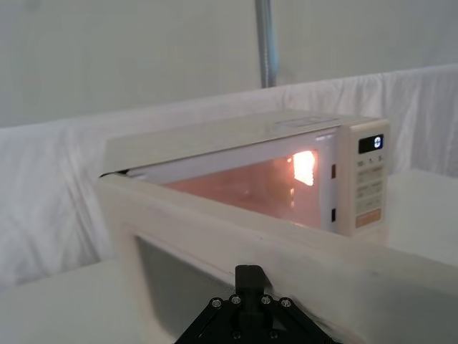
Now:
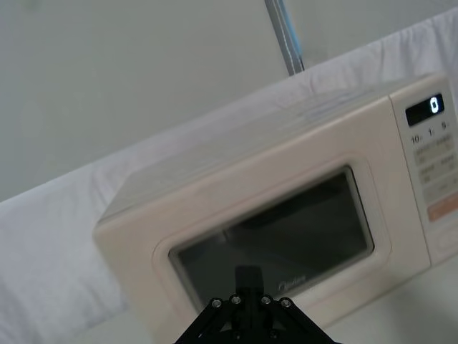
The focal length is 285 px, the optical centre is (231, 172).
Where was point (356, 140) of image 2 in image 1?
[321, 154]
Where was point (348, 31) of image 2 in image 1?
[318, 62]
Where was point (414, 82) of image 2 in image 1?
[368, 121]
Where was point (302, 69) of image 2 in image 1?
[274, 83]
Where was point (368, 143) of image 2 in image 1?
[328, 158]
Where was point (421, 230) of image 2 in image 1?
[348, 233]
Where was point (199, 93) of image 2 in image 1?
[177, 78]
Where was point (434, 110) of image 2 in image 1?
[376, 146]
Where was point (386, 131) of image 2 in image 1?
[342, 152]
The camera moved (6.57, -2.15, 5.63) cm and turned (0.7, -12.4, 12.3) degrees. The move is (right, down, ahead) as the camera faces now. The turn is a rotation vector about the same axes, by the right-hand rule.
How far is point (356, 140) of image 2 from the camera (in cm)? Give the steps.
Same point in image 1: (321, 154)
Lens distortion: small
Without the rotation = (321, 154) rotated by (-0.7, 12.4, -12.3) degrees = (388, 128)
Shift in x = 388 - 356 = 32 px
Pixels from centre = 388 - 231 = 157 px
Depth = (focal length * move right - pixels from centre * move ahead) / shift = (285 * 6.57 - 157 * 5.63) / 32 = (1872.45 - 883.91) / 32 = 988.54 / 32 = 30.9 cm
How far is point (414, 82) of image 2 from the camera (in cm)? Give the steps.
Same point in image 1: (368, 121)
Lens distortion: small
Without the rotation = (368, 121) rotated by (-0.7, 12.4, -12.3) degrees = (436, 79)
Shift in x = 436 - 414 = 22 px
Pixels from centre = 436 - 231 = 205 px
Depth = (focal length * move right - pixels from centre * move ahead) / shift = (285 * 6.57 - 205 * 5.63) / 22 = (1872.45 - 1154.15) / 22 = 718.3 / 22 = 32.6 cm
